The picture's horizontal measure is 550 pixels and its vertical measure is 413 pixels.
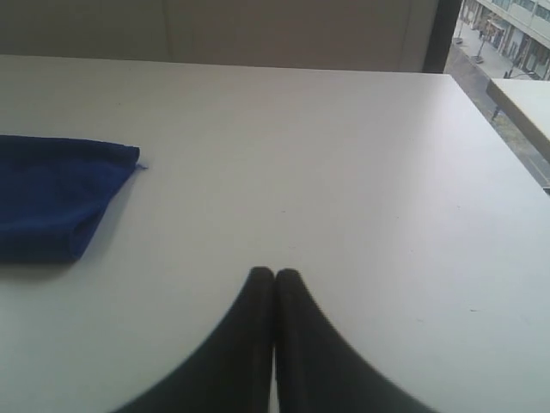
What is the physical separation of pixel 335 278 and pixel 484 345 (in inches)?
4.30

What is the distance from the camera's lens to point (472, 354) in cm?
28.2

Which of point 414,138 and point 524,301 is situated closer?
point 524,301

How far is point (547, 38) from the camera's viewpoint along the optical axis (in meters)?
2.250

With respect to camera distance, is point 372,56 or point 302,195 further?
point 372,56

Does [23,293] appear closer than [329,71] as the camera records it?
Yes

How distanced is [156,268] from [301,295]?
0.263m

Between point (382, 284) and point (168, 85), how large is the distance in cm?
46.1

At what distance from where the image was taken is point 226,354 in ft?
0.245

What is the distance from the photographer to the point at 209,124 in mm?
546

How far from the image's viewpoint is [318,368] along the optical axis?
0.071 metres

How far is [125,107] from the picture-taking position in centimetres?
57.9

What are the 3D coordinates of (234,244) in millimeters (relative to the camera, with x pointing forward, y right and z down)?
(363, -34, 49)

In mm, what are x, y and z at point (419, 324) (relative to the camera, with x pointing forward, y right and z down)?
(299, 102, 96)

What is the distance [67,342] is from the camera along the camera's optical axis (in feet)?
0.923

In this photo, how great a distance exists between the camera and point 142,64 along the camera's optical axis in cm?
71.9

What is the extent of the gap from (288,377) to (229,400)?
15 millimetres

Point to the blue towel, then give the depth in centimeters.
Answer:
(57,197), 40.8 centimeters
